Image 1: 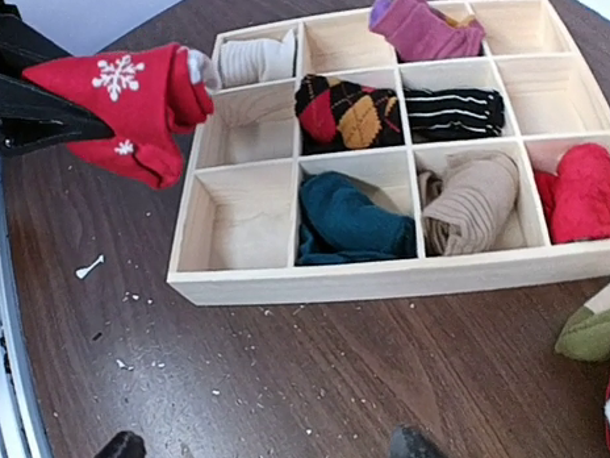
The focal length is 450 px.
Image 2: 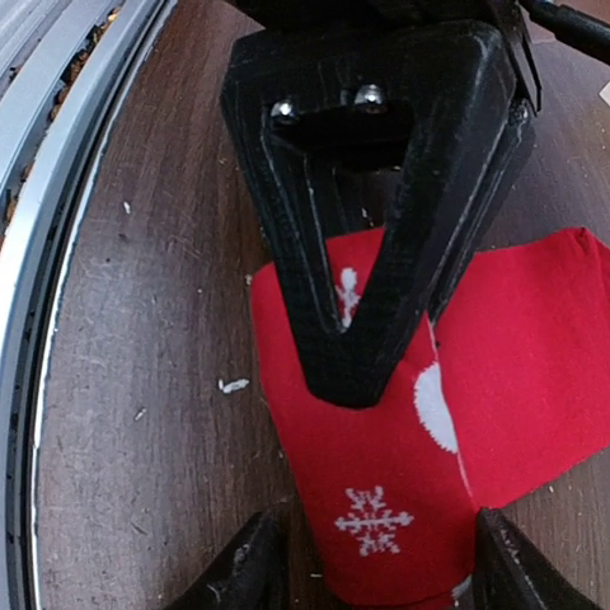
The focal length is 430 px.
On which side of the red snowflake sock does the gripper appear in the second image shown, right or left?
left
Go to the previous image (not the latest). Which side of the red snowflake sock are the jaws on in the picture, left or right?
right
